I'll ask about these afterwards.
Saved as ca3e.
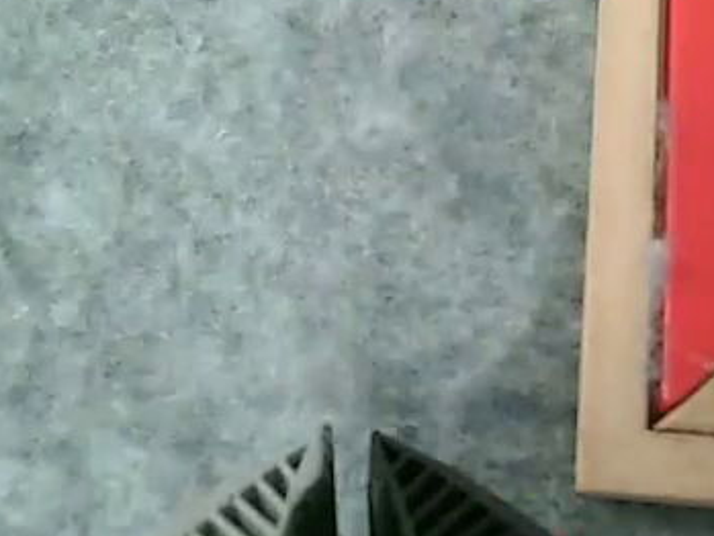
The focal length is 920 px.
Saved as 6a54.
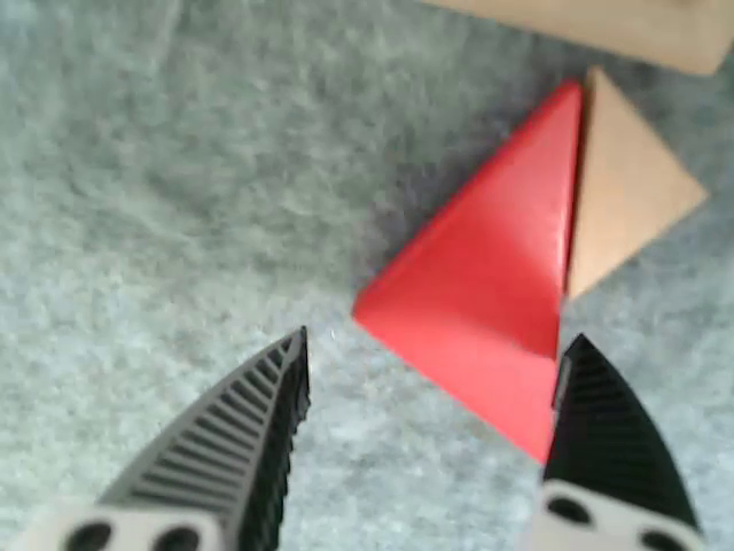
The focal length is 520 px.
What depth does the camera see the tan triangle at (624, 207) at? 11.4 cm
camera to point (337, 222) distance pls 12.9 cm
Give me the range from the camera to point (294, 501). 16.7 cm
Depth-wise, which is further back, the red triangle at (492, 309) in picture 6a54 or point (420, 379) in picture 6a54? point (420, 379) in picture 6a54
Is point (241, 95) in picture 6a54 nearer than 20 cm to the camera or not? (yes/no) yes
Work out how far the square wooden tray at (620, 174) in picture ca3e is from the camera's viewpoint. 14.2 cm
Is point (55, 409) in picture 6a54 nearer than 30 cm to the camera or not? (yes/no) yes
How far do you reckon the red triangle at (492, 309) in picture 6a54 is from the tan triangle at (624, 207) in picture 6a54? 3.6 cm
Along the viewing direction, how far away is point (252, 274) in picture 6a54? 13.8 cm
